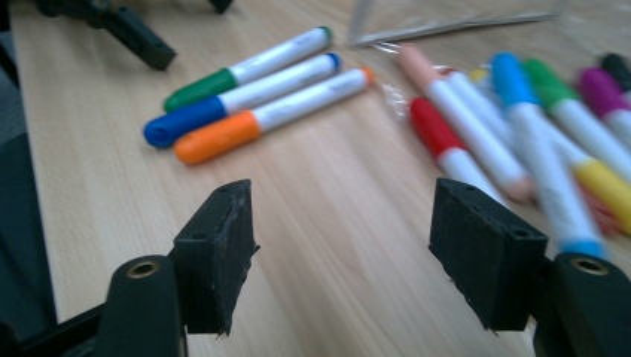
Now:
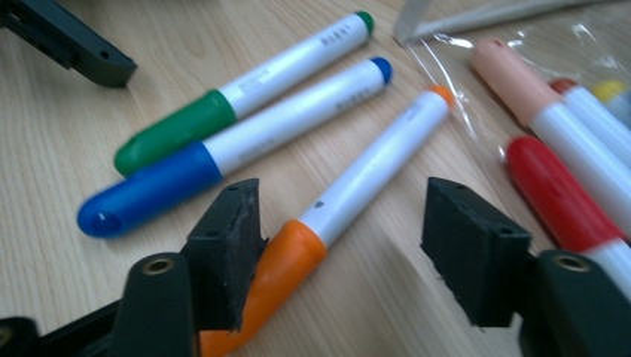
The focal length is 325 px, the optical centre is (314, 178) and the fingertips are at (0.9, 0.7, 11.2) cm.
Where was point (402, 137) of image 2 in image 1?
[335, 90]
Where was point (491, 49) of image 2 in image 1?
[407, 49]
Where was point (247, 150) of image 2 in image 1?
[244, 101]
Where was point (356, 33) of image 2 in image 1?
[319, 39]
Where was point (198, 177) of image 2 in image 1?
[213, 114]
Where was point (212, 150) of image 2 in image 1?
[222, 100]
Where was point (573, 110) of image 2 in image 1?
[454, 85]
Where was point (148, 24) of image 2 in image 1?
[180, 33]
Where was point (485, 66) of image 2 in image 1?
[403, 60]
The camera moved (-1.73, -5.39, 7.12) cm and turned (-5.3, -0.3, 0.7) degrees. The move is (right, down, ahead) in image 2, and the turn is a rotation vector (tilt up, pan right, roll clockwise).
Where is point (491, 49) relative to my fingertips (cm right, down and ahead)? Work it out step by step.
Same point in image 1: (407, 49)
Lens distortion: small
Corrected for the turn = (407, 49) rotated by (5.3, 0.3, -0.7) degrees = (411, 11)
Shift in x = 411 - 491 = -80 px
Pixels from centre = 411 - 314 = 97 px
Depth = (focal length * move right - pixels from centre * move ahead) / shift = (325 * (-1.73) - 97 * 7.12) / (-80) = (-562.25 - 690.64) / (-80) = -1252.89 / (-80) = 15.7 cm
Right of the camera ~ 8.7 cm
Down from the camera ~ -6.3 cm
Offset = (right, down, depth) - fingertips = (8.7, -6.3, 15.7) - (0.9, 0.7, 11.2) = (7.8, -7.0, 4.5) cm
Would closing now pinch that exact spot? no
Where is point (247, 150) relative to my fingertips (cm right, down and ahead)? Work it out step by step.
Same point in image 1: (244, 101)
Lens distortion: small
Corrected for the turn = (244, 101) rotated by (5.3, 0.3, -0.7) degrees = (243, 69)
Shift in y = 69 - 150 = -81 px
Pixels from centre = 69 - 178 = -109 px
Depth = (focal length * move down - pixels from centre * move ahead) / shift = (325 * (-5.39) - (-109) * 7.12) / (-81) = (-1751.75 - (-776.08)) / (-81) = -975.67 / (-81) = 12.0 cm
Right of the camera = (x - centre x) * depth / focal length = (247 - 314) * 12.0 / 325 = -2.5 cm
Down from the camera = (y - centre y) * depth / focal length = (150 - 178) * 12.0 / 325 = -1.0 cm
Offset = (right, down, depth) - fingertips = (-2.5, -1.0, 12.0) - (0.9, 0.7, 11.2) = (-3.4, -1.7, 0.8) cm
Would closing now pinch that exact spot? maybe
